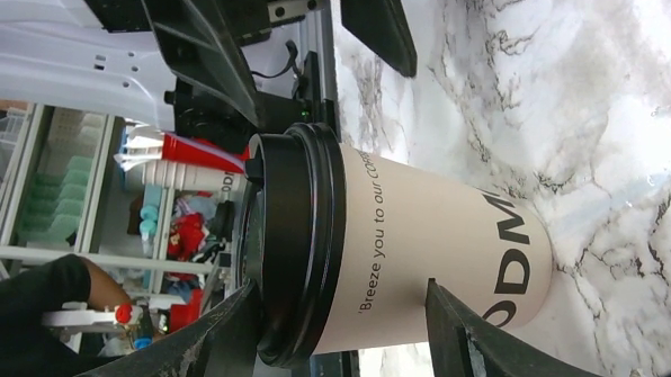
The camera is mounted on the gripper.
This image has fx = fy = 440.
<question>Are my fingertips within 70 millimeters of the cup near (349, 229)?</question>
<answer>Yes</answer>
